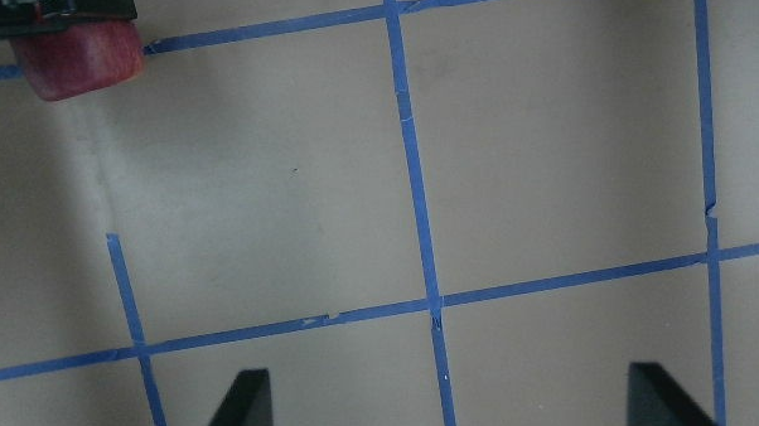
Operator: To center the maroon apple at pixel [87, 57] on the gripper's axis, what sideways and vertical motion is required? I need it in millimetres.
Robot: 206mm to the left, 105mm up
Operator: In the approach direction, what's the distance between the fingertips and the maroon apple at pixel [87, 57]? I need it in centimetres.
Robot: Around 20.7cm
